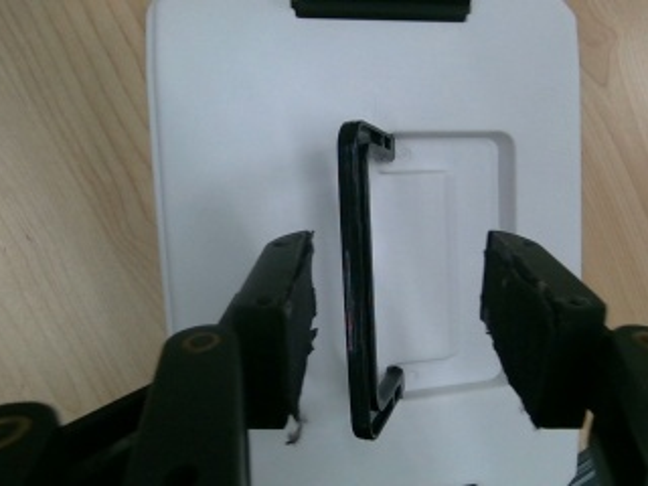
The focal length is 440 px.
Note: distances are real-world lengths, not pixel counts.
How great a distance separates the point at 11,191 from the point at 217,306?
0.10 m

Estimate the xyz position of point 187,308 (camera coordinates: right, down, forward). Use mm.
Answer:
(-51, 25, 172)

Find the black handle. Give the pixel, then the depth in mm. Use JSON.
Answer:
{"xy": [357, 294], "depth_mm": 137}

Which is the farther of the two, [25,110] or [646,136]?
[646,136]

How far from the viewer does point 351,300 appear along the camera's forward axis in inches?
5.43

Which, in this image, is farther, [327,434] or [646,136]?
[646,136]

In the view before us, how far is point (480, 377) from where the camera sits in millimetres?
191

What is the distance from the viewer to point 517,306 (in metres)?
0.08

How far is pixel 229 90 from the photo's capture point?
0.17 m

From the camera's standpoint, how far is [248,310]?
74 millimetres

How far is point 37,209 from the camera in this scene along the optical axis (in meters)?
0.19

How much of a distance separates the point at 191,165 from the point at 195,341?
10.9 centimetres

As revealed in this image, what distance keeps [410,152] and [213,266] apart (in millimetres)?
90

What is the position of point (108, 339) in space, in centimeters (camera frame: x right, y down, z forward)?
(-9.2, 4.1, 19.7)

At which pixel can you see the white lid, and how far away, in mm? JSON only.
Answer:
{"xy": [239, 122], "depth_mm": 167}

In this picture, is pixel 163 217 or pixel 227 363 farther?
pixel 163 217

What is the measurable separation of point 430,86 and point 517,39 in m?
0.04

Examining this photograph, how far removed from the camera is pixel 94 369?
0.20 m

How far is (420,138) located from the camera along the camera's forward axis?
17.7cm
